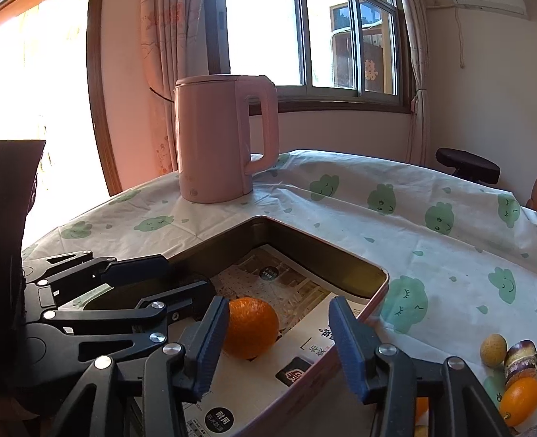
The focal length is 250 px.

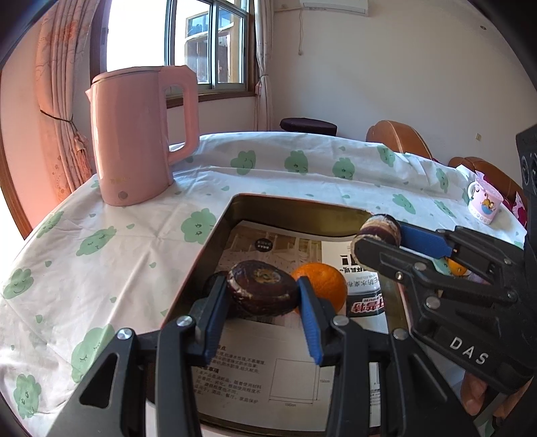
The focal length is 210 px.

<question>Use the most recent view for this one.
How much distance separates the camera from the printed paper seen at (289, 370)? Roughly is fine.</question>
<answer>I'd estimate 12 centimetres.</answer>
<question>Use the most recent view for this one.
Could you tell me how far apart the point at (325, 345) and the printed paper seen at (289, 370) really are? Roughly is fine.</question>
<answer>They're about 7 centimetres apart.</answer>
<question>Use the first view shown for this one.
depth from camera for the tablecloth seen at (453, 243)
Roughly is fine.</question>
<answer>It's about 25 centimetres away.</answer>
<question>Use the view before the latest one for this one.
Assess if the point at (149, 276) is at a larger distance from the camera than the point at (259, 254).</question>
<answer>No</answer>
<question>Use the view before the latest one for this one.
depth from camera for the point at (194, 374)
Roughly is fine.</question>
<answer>Estimated at 7 centimetres.</answer>
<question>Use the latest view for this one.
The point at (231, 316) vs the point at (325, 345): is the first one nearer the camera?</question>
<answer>No</answer>
